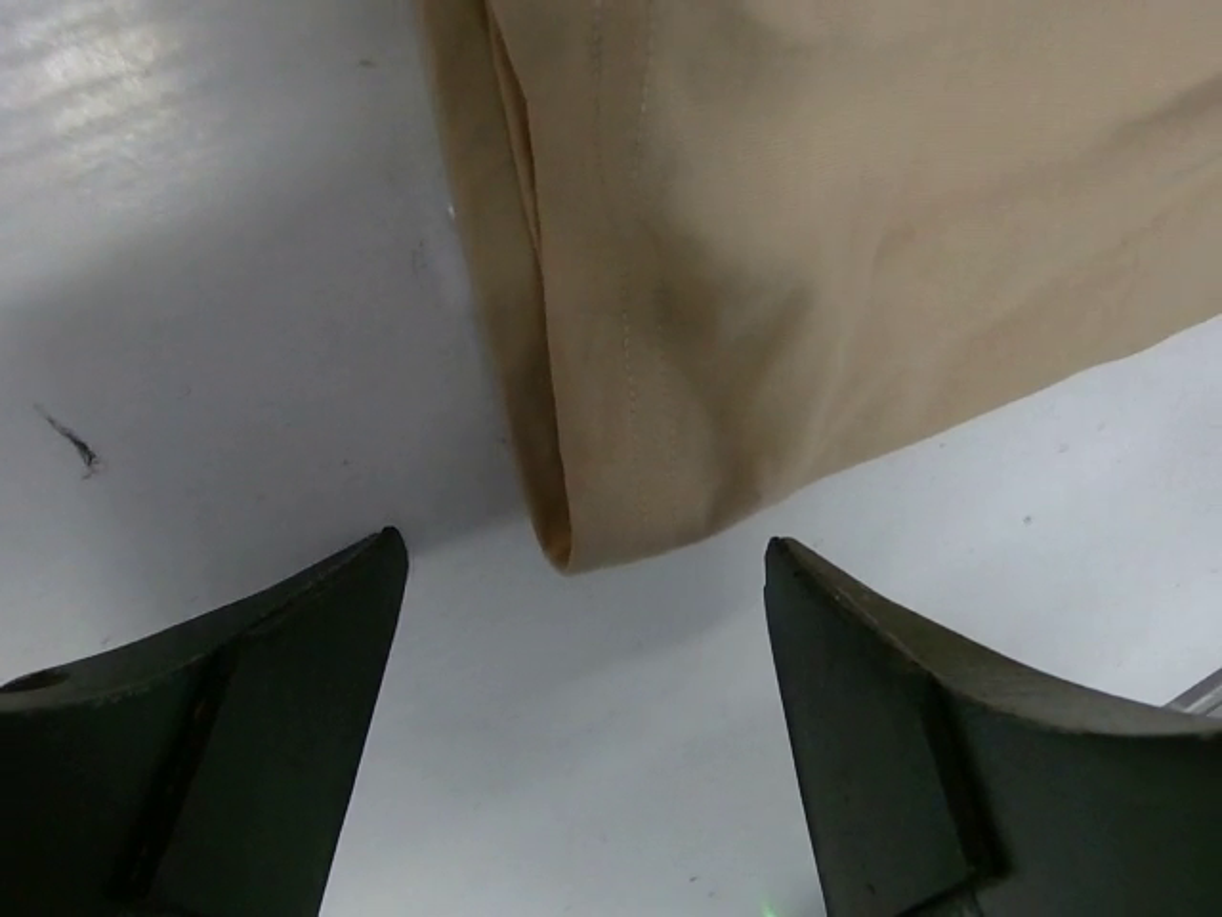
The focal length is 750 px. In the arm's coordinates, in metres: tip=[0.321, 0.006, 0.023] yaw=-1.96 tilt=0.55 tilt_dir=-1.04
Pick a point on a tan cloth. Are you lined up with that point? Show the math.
Tan cloth: pixel (783, 237)
Spot straight below the gripper: (578, 552)
Gap right in the image ≈ 0.036 m
Gap up in the image ≈ 0.060 m
Image right, in the arm's axes = (cos(yaw), sin(yaw)) = (cos(-1.96), sin(-1.96)) = (-0.379, -0.925)
Image up, in the arm's axes = (-sin(yaw), cos(yaw)) = (0.925, -0.379)
Move = gap right × image right + gap up × image up = 0.036 × (-0.379, -0.925) + 0.060 × (0.925, -0.379) = (0.042, -0.056) m
Target = tip + move = (0.321, 0.006) + (0.042, -0.056) = (0.363, -0.050) m
Length of the move = √(0.042² + (-0.056)²) = 0.070 m
Lined up (within 0.02 m)? 0.070 ≥ 0.02, so no
